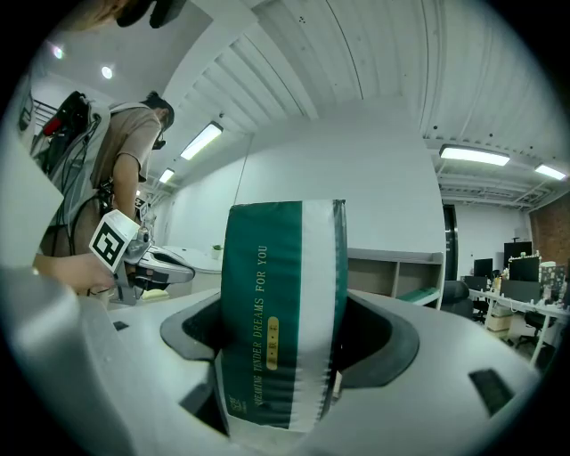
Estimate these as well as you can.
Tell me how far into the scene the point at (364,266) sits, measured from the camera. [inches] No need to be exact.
31
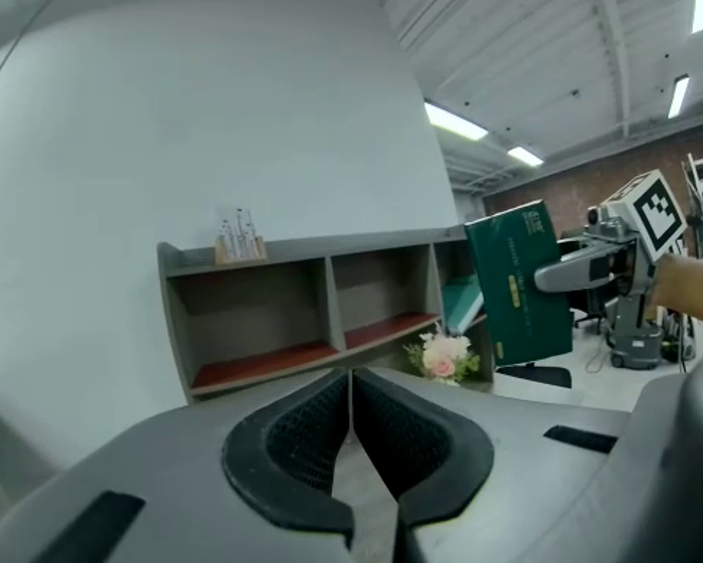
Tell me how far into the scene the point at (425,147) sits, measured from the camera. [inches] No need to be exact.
31
